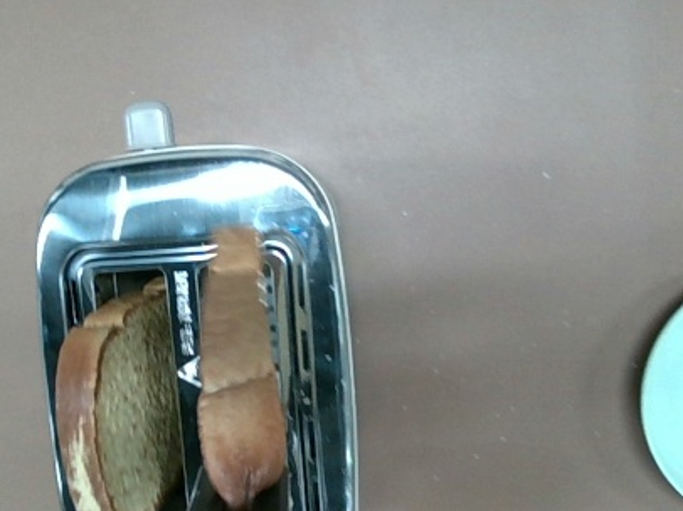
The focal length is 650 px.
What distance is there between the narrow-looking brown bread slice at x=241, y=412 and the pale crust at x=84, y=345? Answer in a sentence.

The Euclidean distance from the narrow-looking brown bread slice at x=241, y=412 to the pale crust at x=84, y=345 measures 0.159 metres.

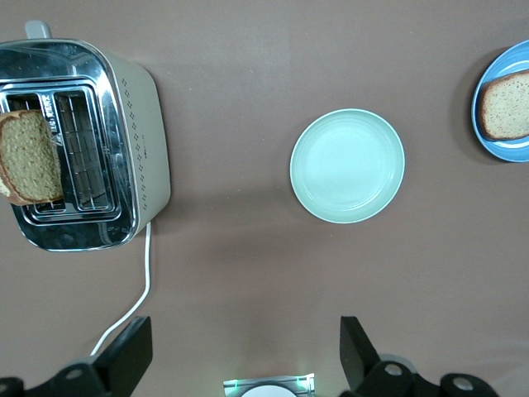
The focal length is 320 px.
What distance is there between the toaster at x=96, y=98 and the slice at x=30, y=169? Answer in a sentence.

The Euclidean distance from the toaster at x=96, y=98 to the slice at x=30, y=169 measures 0.110 metres.

